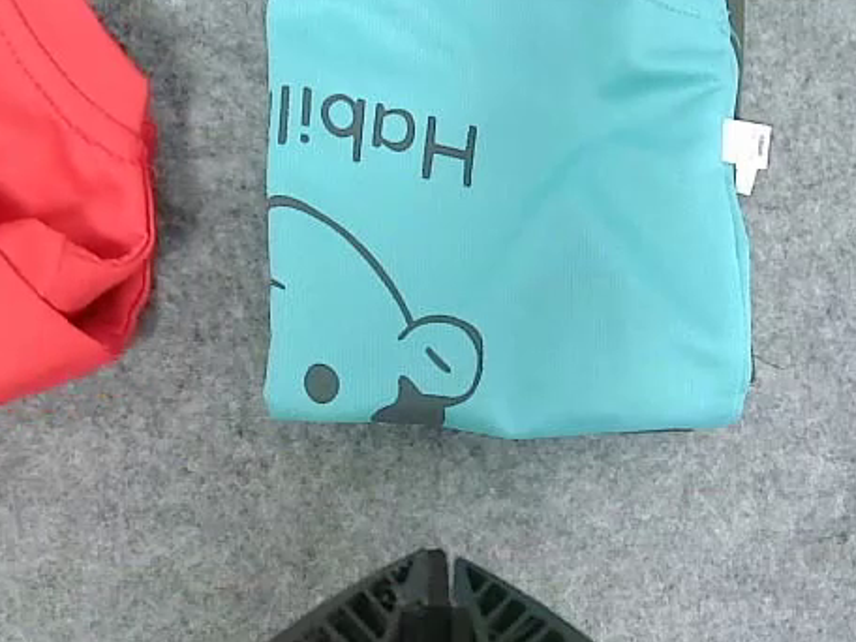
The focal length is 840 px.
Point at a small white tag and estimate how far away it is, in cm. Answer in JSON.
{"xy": [744, 139], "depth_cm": 26.2}
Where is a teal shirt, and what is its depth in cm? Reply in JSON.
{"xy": [511, 256], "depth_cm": 25.7}
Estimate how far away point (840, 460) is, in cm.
32.4
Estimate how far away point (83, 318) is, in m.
0.242
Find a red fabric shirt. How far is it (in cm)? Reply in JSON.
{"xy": [19, 124], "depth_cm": 23.1}
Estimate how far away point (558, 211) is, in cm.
26.1
